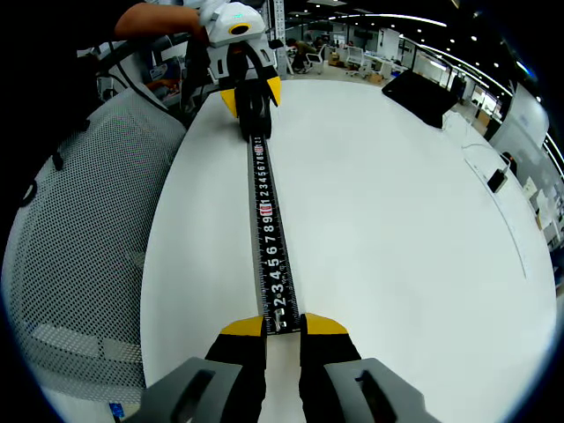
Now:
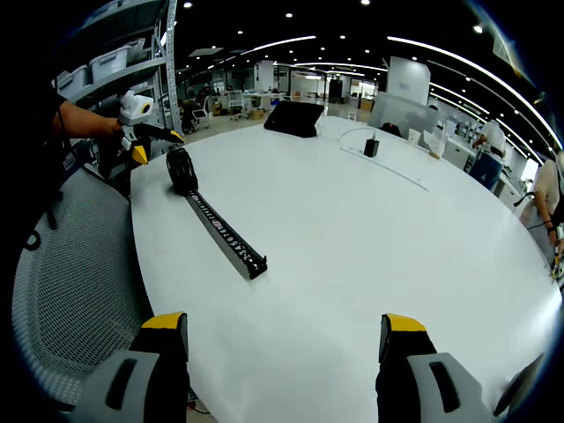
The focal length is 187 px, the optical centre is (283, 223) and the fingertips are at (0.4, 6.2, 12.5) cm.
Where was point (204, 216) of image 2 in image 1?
[254, 176]
